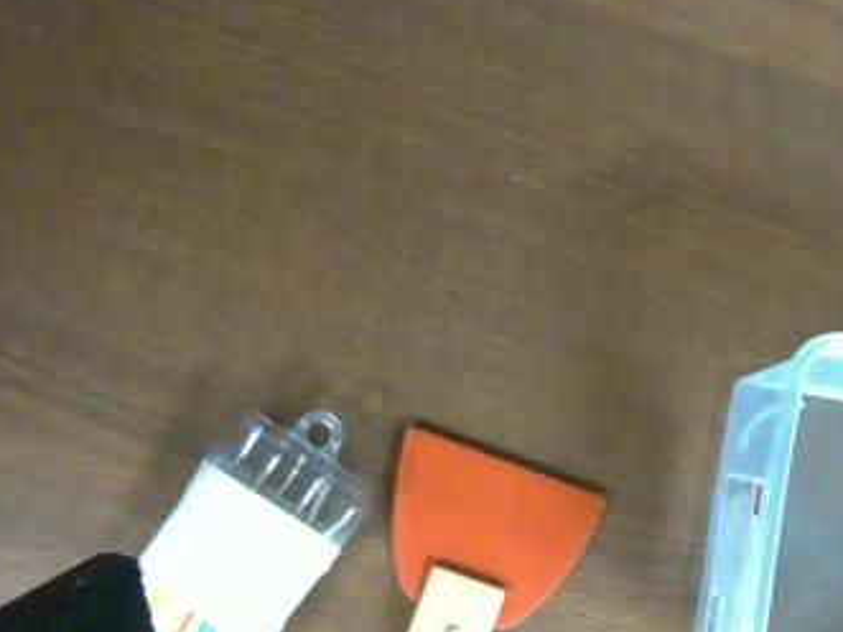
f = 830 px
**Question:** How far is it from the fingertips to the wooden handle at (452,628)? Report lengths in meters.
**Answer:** about 0.284 meters

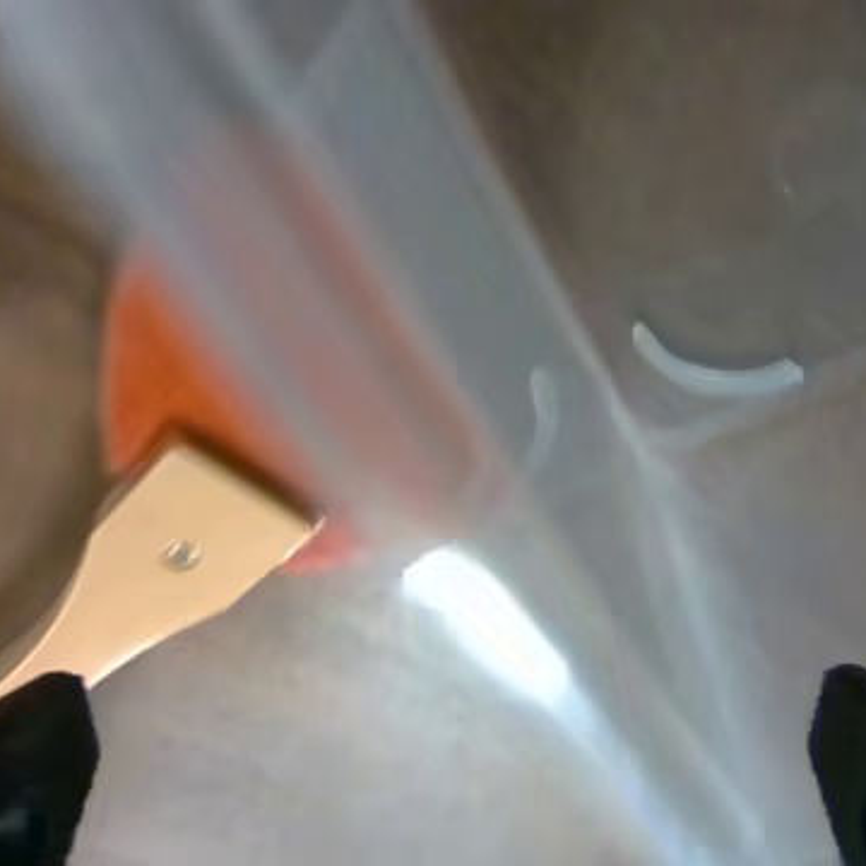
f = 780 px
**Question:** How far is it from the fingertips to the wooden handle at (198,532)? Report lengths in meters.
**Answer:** about 0.090 meters

